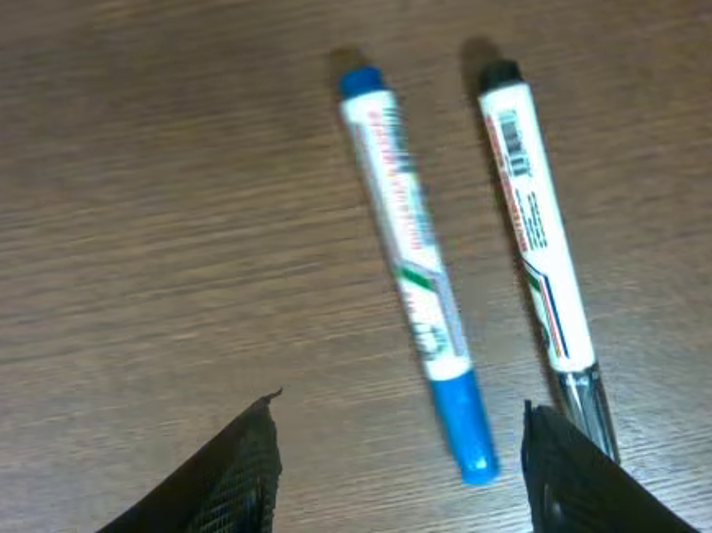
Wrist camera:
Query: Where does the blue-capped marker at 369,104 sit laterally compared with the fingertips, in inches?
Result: Maybe 0.4 in left.
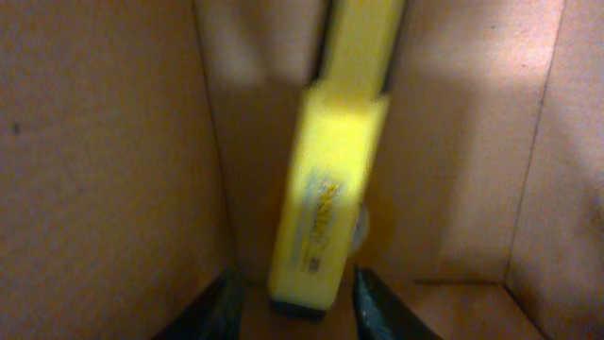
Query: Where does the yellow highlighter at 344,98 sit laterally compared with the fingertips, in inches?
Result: Maybe 0.5 in right.
